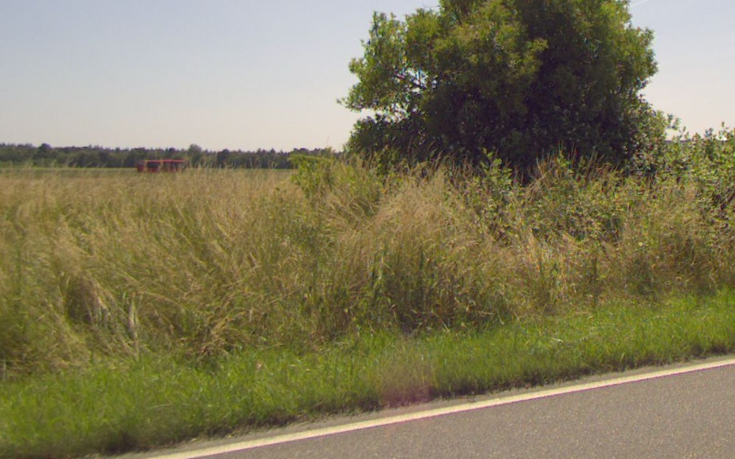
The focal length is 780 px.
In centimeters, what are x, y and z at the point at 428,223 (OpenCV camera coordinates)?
(63, -6, 791)

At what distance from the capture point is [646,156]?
14.0m

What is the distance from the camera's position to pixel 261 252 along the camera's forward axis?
27.3 feet

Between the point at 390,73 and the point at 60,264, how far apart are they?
10115 millimetres

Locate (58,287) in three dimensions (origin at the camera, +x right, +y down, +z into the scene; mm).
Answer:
(-2699, 466, 7305)

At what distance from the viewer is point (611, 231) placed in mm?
10558

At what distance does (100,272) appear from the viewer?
763 centimetres

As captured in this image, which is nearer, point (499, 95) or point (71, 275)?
point (71, 275)

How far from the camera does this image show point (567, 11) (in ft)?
47.0

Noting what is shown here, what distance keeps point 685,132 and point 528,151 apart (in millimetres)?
4685

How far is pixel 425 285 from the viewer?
776cm

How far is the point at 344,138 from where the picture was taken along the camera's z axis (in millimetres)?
15974

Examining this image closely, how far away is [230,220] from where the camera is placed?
7915 mm

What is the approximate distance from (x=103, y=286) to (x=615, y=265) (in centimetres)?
559

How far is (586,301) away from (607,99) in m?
7.27

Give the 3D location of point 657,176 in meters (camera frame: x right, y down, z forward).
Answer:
(4.73, -0.81, 12.23)

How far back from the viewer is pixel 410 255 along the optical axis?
311 inches

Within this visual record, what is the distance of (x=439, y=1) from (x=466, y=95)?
10.1 feet

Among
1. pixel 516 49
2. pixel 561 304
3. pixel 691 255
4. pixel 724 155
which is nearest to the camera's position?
pixel 561 304

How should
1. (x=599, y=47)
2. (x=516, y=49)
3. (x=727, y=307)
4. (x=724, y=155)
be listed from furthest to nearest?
(x=599, y=47), (x=516, y=49), (x=724, y=155), (x=727, y=307)

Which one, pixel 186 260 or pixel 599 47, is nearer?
pixel 186 260

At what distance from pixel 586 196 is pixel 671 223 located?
1.42 metres

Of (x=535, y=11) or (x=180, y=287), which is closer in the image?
(x=180, y=287)
